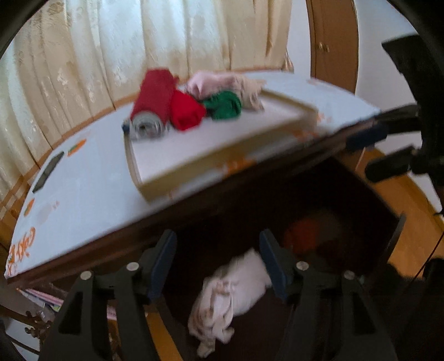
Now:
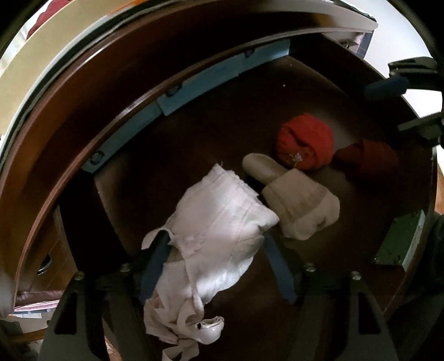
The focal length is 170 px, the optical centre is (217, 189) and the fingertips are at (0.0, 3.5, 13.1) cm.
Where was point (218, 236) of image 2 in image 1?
[246, 284]
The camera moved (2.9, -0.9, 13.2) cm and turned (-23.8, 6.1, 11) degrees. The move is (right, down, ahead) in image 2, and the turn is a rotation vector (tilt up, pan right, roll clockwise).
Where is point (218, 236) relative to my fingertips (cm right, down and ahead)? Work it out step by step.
Match in image 1: (246, 284)
Lens distortion: too large to triangulate
Estimated depth: about 10.2 cm
Right of the camera = (x - centre x) * depth / focal length = (218 - 217) * 10.2 / 170 = 0.1 cm
Down from the camera = (y - centre y) * depth / focal length = (236 - 189) * 10.2 / 170 = 2.8 cm
Offset = (right, down, depth) - fingertips = (0.1, 2.8, 10.2) - (0.0, 3.5, 13.1) = (0.1, -0.7, -2.9) cm
Would the fingertips close on that exact spot? maybe
